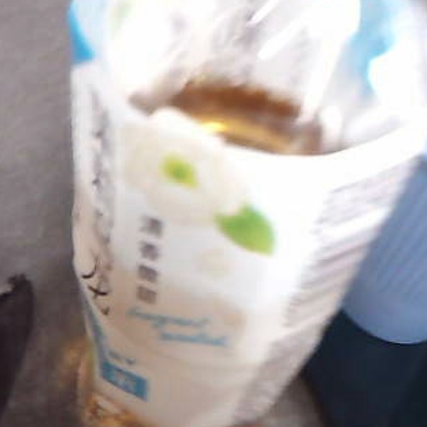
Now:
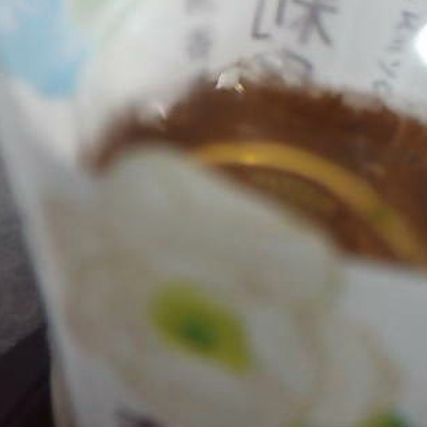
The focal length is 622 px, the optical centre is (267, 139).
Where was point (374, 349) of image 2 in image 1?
moved
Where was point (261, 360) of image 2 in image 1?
moved
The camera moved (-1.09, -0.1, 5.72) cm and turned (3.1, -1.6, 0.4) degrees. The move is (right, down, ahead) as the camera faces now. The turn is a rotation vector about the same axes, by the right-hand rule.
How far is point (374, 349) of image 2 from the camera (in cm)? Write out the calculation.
Match in image 1: it moved, so can't triangulate
Estimated depth: about 9.9 cm
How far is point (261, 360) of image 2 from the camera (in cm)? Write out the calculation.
Match in image 1: it moved, so can't triangulate
Estimated depth: about 7.8 cm
